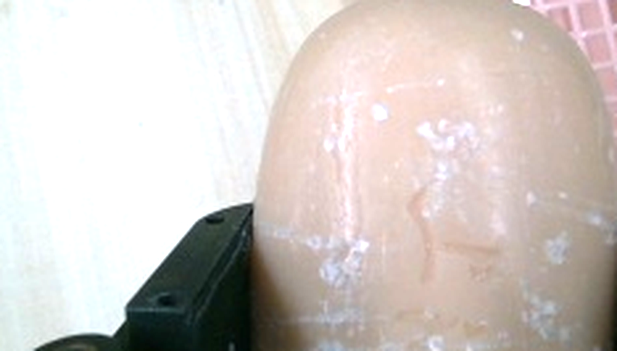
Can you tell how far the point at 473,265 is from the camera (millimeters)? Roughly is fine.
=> 66mm.
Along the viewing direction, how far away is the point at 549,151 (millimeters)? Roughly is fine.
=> 69mm.
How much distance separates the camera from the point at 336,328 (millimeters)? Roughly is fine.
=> 70mm.
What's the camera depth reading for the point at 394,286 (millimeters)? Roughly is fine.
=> 67mm.
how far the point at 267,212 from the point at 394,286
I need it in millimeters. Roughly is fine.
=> 21mm.
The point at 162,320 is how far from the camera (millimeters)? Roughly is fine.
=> 66mm.
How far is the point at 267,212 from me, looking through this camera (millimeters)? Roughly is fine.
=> 78mm.
